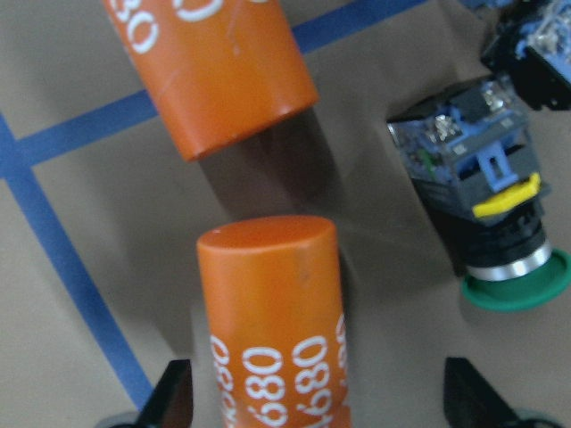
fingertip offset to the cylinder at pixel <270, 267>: 1.7cm to the left, then 4.8cm up, then 4.1cm back.
